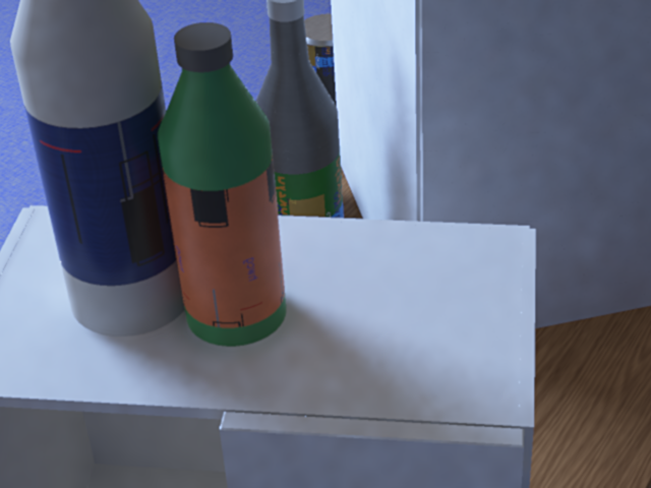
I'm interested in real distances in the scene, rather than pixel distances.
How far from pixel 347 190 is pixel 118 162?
0.647 meters

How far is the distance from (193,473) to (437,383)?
0.358 meters

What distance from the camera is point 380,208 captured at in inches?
47.43

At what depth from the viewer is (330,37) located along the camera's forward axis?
4.428ft

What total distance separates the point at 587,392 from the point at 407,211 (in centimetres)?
21.7

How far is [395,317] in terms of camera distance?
0.786 metres

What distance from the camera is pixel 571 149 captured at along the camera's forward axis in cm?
104.8

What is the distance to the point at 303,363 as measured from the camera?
0.759 meters

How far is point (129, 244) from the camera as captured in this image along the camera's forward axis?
0.744 m

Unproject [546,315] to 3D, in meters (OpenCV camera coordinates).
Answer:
(0.198, 0.064, 1.156)

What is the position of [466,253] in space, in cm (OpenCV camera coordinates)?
(9.1, 0.6, 83.1)

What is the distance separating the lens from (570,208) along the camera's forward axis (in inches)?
42.75

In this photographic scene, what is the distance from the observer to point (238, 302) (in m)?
0.752

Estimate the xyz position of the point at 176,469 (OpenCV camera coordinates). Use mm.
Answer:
(-119, 180, 1042)

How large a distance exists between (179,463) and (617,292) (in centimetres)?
41.9

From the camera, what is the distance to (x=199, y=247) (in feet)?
2.394

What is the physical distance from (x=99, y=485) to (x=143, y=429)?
2.42 inches

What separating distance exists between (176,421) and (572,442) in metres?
0.321
